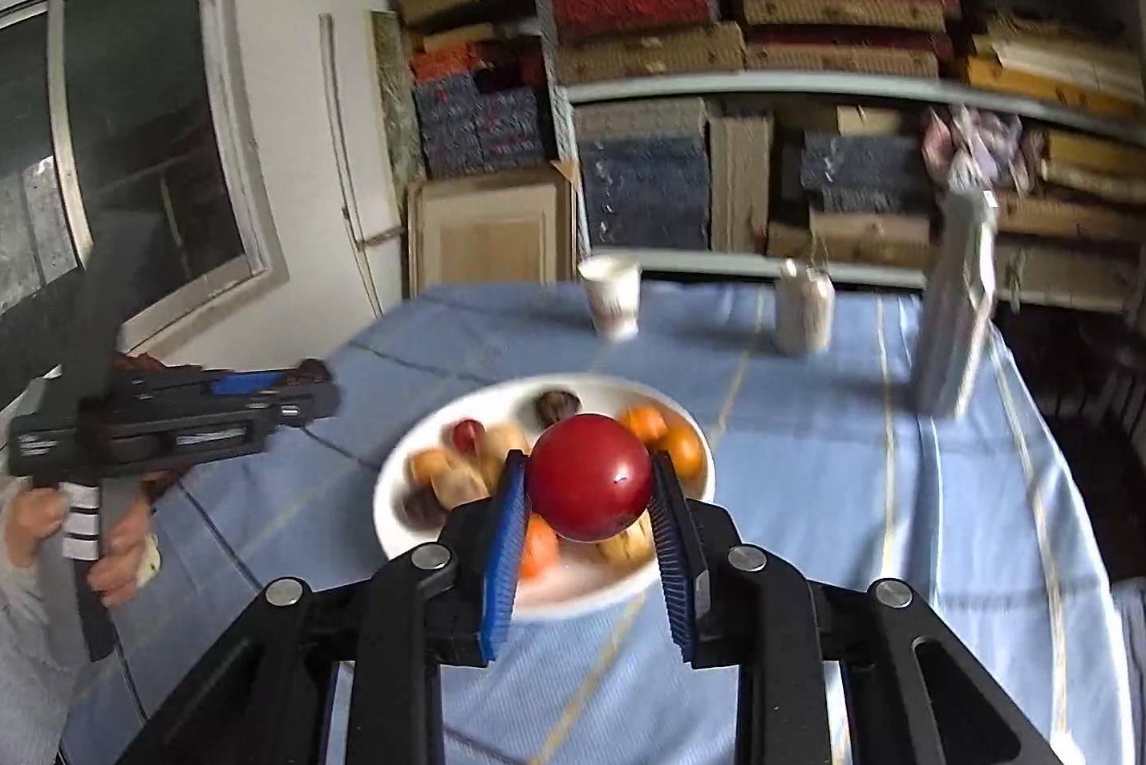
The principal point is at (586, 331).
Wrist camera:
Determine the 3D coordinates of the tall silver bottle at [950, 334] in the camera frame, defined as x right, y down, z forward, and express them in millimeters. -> (313, -5, 348)
